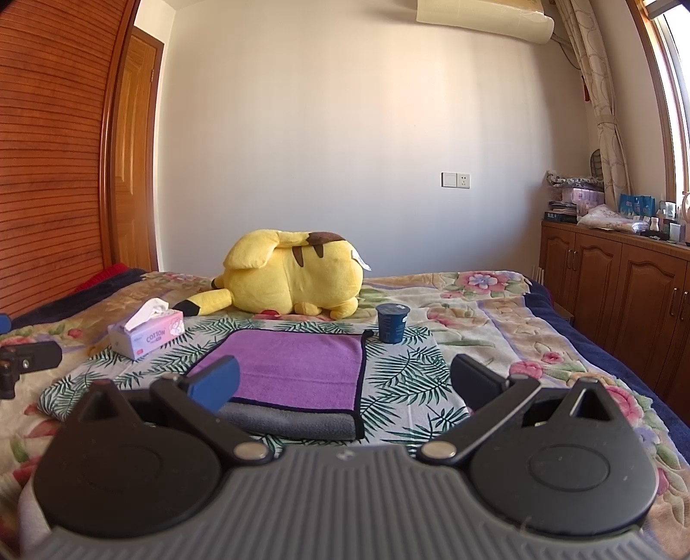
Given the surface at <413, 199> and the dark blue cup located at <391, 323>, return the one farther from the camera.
the surface at <413, 199>
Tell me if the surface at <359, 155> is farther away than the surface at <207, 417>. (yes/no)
yes
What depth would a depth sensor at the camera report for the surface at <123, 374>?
~0.42 m
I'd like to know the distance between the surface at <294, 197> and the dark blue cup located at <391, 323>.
~1.31 m
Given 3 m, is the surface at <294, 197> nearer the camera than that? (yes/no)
yes
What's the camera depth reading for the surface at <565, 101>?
~1.38 m
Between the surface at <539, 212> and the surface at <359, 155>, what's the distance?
~1.10 m
